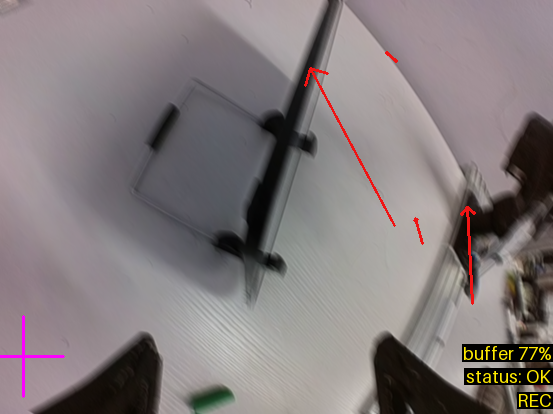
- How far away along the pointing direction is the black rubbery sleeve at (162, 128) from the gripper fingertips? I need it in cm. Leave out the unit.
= 22.3
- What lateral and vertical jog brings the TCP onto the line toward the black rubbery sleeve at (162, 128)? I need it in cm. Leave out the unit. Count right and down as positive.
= -11.0, -3.4
